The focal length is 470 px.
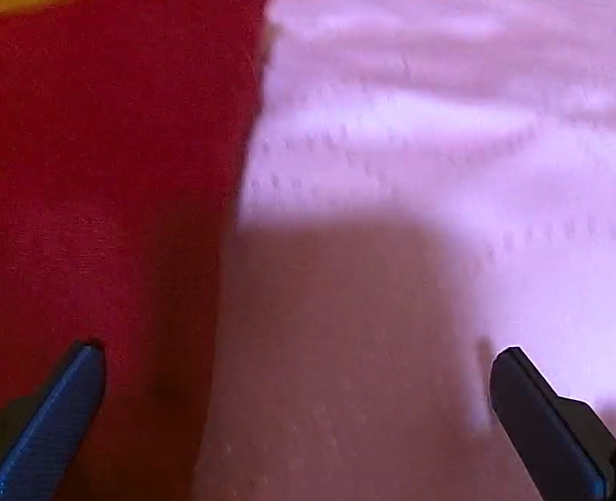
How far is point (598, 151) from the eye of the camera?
0.17 metres

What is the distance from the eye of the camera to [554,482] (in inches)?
3.02

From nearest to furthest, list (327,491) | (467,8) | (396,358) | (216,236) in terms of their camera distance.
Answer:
(327,491)
(396,358)
(216,236)
(467,8)

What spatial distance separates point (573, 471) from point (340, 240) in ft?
0.34

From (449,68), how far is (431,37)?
0.05m

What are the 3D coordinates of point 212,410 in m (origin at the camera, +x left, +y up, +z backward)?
(0.026, -0.044, -0.121)

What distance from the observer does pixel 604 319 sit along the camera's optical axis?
125mm

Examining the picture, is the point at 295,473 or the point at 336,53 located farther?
the point at 336,53

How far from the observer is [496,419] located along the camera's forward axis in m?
0.11

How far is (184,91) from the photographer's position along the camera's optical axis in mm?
179

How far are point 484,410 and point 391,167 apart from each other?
97 millimetres

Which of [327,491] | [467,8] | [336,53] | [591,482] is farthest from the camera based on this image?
[467,8]

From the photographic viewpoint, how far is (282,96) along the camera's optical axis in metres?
0.21

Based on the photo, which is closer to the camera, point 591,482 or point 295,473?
point 591,482

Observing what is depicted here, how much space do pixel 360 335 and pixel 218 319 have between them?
42mm

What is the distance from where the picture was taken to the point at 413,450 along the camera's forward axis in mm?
111

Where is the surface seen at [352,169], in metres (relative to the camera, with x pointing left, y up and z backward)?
(-0.017, 0.030, -0.176)

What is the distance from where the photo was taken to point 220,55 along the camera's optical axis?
19.7 cm

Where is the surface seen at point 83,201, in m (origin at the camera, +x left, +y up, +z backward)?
(0.076, 0.016, -0.147)

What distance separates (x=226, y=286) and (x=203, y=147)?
0.05 metres

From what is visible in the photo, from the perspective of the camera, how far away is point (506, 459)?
0.11m

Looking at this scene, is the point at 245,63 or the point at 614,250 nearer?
the point at 614,250

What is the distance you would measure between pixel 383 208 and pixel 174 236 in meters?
0.07
